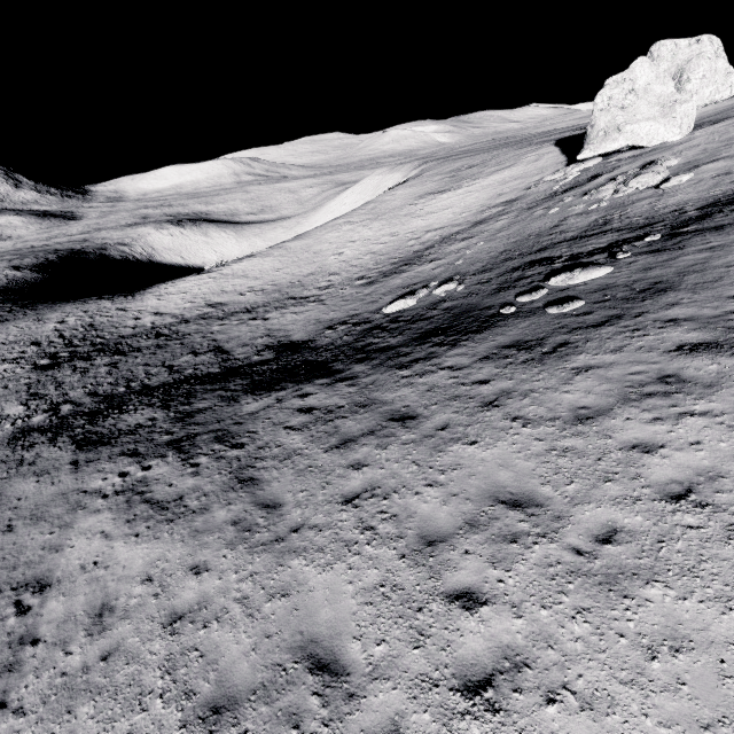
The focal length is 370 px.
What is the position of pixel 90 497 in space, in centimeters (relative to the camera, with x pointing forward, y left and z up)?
(1265, 955, -449)

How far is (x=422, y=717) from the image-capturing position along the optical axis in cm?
477

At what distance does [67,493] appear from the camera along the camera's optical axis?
13.2 m

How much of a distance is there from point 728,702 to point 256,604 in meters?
6.77

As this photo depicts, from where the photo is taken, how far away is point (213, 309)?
3616 centimetres

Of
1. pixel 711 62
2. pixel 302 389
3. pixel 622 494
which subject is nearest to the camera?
pixel 622 494

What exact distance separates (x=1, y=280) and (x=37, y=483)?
79818mm

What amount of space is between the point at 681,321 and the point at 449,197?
37786 mm

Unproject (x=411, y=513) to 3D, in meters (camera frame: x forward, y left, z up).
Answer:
(7.40, -0.89, -2.95)

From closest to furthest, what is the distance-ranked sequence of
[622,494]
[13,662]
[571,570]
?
[571,570] < [622,494] < [13,662]

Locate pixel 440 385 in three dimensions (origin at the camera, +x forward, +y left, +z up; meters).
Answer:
(10.94, -2.20, -0.56)

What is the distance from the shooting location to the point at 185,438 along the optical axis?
14.3 m

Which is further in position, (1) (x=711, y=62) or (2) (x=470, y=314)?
(1) (x=711, y=62)

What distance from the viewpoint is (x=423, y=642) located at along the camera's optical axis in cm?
545

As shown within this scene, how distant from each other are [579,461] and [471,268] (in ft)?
54.1

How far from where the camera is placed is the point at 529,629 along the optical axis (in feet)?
16.7

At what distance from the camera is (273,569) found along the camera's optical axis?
750 cm

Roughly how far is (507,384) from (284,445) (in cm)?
677

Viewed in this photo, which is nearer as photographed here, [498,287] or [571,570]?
[571,570]

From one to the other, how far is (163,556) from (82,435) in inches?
484

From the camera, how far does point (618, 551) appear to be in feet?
17.9

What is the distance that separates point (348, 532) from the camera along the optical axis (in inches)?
299

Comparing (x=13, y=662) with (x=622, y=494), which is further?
(x=13, y=662)
